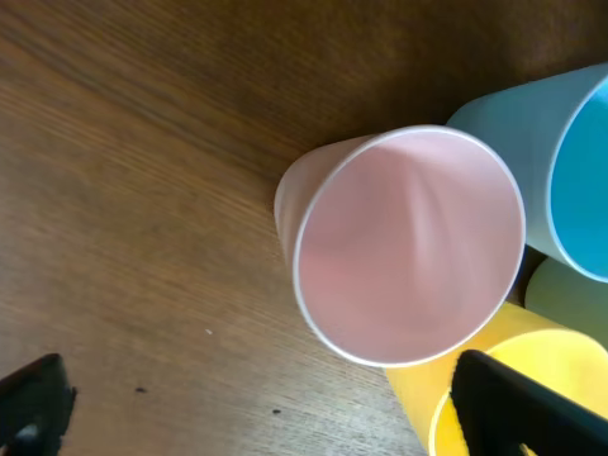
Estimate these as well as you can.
Tap the blue cup @ x=547, y=122 on its left side, camera view. Does the blue cup @ x=547, y=122 end up farther or closer, relative to the pink cup @ x=400, y=208?
=> Farther
Of the two upright gridlines in a rule-of-thirds overlay, which one, right or left, is more distant from the blue cup @ x=547, y=122?
=> Left
If you pan a magnifier upward starting at the photo's bottom edge, which of the pink cup @ x=400, y=208 or the blue cup @ x=547, y=122 does it pass over first?
=> The pink cup
If the lens is focused on the blue cup @ x=547, y=122, should I tell the photographer to turn the focus farther or nearer to sharpen the pink cup @ x=400, y=208?
=> Farther
